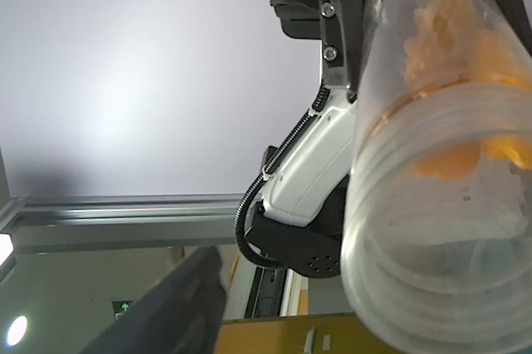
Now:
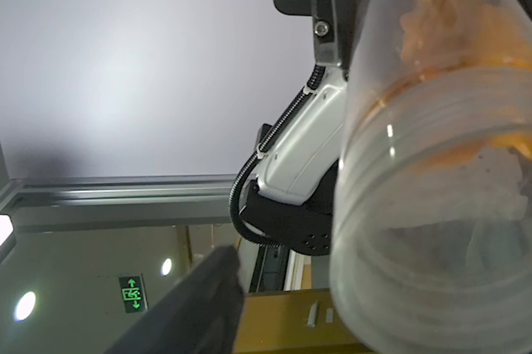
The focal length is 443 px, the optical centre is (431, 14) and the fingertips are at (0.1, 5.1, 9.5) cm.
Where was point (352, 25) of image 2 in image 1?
[360, 51]
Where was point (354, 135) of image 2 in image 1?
[363, 146]
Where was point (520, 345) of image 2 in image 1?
[514, 341]
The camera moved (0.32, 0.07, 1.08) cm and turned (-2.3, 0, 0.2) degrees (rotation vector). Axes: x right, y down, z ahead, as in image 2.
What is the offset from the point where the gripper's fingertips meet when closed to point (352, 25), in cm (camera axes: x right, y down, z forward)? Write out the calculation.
In image 1: (360, 51)
Lens distortion: small
Corrected for the turn = (360, 51) rotated by (2.3, 0, -0.2) degrees = (360, 33)
Parallax in x = 360 − 352 = 8 px, too small to triangulate
Depth by eye ≈ 16.2 cm
Right of the camera = (x − centre x) × depth ÷ focal length = (352 − 431) × 16.2 ÷ 443 = -2.9 cm
Down from the camera = (y − centre y) × depth ÷ focal length = (25 − 14) × 16.2 ÷ 443 = 0.4 cm
Offset = (right, down, depth) − fingertips = (-2.9, 0.4, 16.2) − (0.1, 5.1, 9.5) = (-3.0, -4.7, 6.7) cm
Between the fingers? no
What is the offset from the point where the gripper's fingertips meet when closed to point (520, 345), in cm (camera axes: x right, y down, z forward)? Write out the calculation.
In image 1: (514, 341)
Lens distortion: small
Corrected for the turn = (514, 341) rotated by (2.3, 0, -0.2) degrees = (513, 314)
Parallax in y = 314 − 345 = -31 px
Pixels from centre = 314 − 14 = 300 px
Depth = (focal length × move down − pixels from centre × move ahead) ÷ parallax = (443 × 0.07 − 300 × 1.08) ÷ (-31) = (31.01 − 324) ÷ (-31) = -292.99 ÷ (-31) = 9.5 cm
Right of the camera ≈ 1.9 cm
Down from the camera ≈ 6.6 cm
Offset = (right, down, depth) − fingertips = (1.9, 6.6, 9.5) − (0.1, 5.1, 9.5) = (1.8, 1.5, 0.0) cm
Between the fingers? maybe
